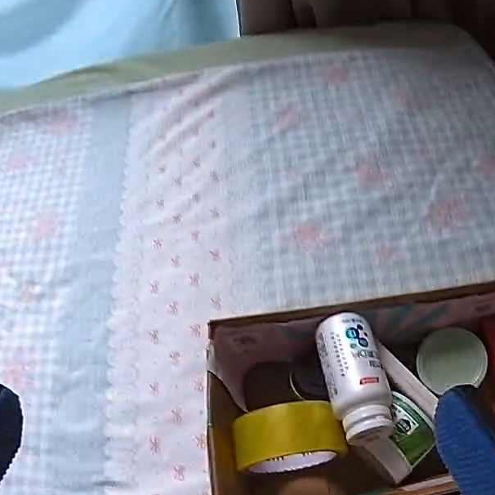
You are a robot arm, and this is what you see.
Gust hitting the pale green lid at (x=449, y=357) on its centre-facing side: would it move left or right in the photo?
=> Right
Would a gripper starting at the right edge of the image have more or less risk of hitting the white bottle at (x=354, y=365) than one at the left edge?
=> More
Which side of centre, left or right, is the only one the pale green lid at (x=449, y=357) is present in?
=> Right
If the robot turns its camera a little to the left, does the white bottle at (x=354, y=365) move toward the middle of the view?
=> No
